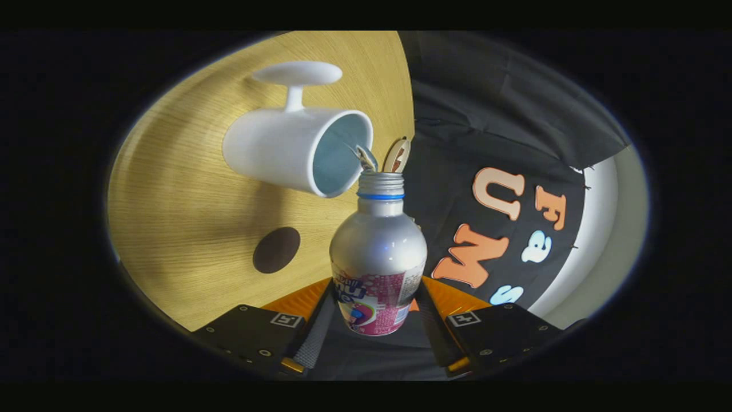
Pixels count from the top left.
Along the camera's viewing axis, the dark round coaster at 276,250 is 244 millimeters out.
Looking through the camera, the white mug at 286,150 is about 86 millimeters away.
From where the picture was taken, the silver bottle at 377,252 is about 93 millimeters away.
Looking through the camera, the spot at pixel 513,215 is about 715 millimeters away.
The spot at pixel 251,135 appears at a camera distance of 89 millimeters.
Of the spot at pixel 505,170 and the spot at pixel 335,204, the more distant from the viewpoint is the spot at pixel 505,170.
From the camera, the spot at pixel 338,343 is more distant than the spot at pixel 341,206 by 397 millimeters.
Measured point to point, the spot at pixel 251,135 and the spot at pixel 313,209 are 216 millimeters apart.
